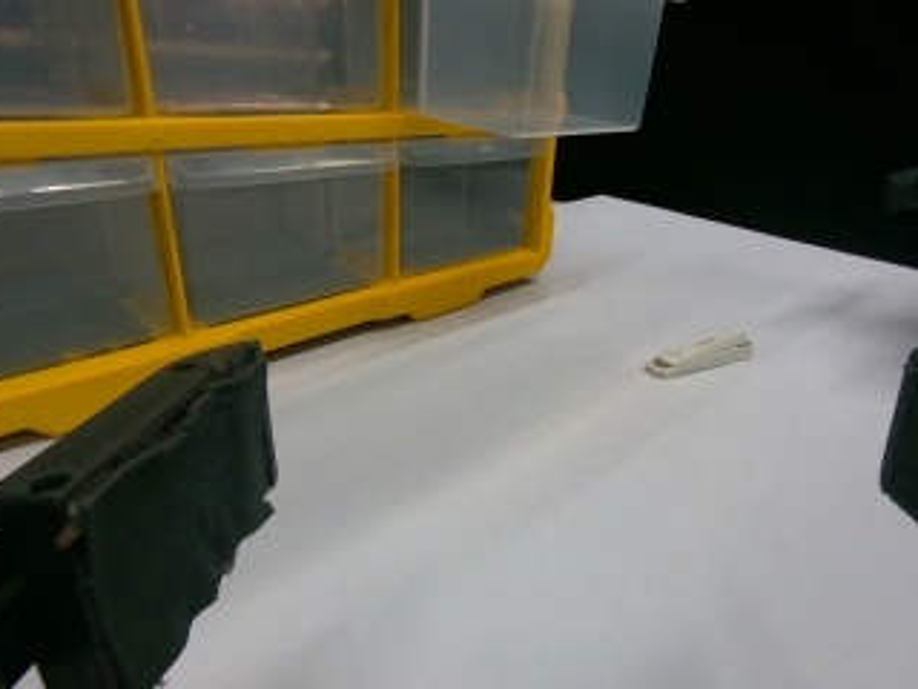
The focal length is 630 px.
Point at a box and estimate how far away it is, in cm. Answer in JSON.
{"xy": [35, 265], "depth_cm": 23.7}
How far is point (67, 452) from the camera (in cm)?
6.3
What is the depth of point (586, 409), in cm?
30.7
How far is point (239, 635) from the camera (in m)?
0.178
